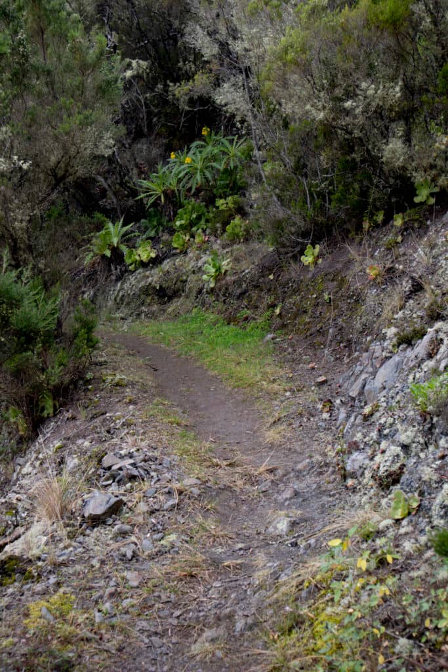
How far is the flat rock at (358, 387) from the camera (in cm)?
514.8
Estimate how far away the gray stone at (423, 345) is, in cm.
455.9
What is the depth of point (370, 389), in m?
4.863
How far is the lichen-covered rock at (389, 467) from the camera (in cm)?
339.1
